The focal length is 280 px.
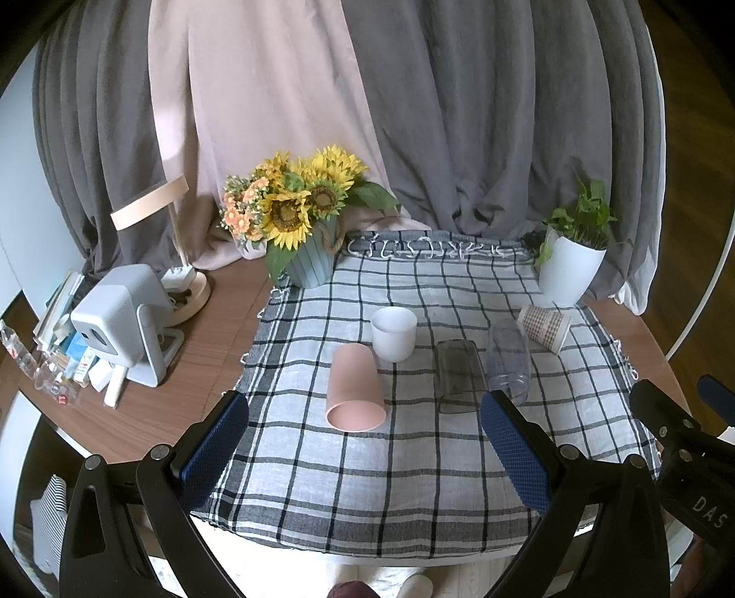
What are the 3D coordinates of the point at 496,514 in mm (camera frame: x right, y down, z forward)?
(157, 239, 245)

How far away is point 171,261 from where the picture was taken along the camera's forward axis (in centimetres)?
66.6

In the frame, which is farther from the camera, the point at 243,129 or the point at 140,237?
the point at 140,237

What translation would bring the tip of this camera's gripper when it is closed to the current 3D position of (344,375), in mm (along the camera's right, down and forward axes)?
(-24, 43, 213)

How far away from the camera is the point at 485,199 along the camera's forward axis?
55.6 centimetres

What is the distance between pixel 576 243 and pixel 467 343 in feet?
0.977

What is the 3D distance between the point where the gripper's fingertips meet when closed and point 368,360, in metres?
0.249

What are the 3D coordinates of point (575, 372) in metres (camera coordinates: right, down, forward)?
(0.363, 0.103, 0.378)

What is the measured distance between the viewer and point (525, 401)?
35.7 centimetres

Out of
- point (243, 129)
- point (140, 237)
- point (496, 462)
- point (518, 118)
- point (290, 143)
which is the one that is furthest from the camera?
point (140, 237)

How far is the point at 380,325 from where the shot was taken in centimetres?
42.4

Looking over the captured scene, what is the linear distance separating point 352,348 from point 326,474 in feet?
0.566

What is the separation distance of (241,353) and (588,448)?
58.8cm

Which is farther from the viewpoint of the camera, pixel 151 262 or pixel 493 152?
pixel 151 262

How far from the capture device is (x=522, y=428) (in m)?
0.078

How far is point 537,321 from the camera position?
1.352 feet

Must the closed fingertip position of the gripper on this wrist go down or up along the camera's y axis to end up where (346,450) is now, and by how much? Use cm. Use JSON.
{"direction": "down", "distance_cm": 14.1}

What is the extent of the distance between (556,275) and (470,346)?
28.5cm

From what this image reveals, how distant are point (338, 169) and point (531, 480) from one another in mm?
506

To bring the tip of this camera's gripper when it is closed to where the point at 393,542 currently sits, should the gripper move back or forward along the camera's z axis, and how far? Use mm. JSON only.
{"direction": "forward", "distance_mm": 106}

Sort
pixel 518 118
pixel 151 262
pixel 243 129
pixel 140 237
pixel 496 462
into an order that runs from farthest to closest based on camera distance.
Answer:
pixel 151 262 → pixel 140 237 → pixel 243 129 → pixel 518 118 → pixel 496 462

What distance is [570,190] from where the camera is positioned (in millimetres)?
474

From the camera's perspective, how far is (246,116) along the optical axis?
42.8 centimetres

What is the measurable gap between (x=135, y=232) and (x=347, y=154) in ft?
2.155

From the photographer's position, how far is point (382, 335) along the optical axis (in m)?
0.393

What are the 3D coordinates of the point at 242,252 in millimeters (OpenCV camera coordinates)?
(-329, -161, 705)

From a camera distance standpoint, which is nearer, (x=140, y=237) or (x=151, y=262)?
(x=140, y=237)
